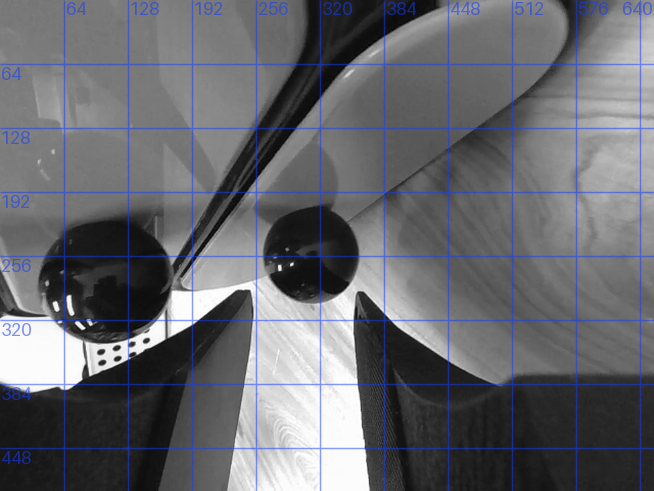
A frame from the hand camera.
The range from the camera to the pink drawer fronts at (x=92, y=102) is 73mm.
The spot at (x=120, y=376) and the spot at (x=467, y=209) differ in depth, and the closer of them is the spot at (x=120, y=376).
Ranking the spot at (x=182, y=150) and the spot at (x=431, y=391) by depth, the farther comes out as the spot at (x=182, y=150).
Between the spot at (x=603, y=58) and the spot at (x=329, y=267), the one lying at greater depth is the spot at (x=329, y=267).
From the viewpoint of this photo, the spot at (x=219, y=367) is 97mm away.
